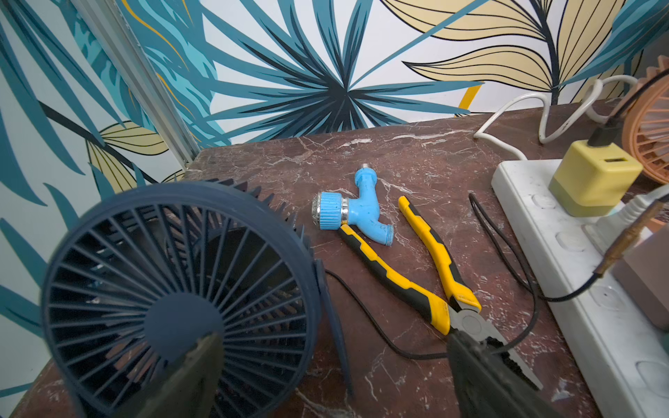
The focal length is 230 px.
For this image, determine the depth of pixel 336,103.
Approximately 16.0 inches.
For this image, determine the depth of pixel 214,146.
Approximately 18.4 inches.
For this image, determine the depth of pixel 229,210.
Approximately 4.1 inches.
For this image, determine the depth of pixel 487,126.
Approximately 13.5 inches.
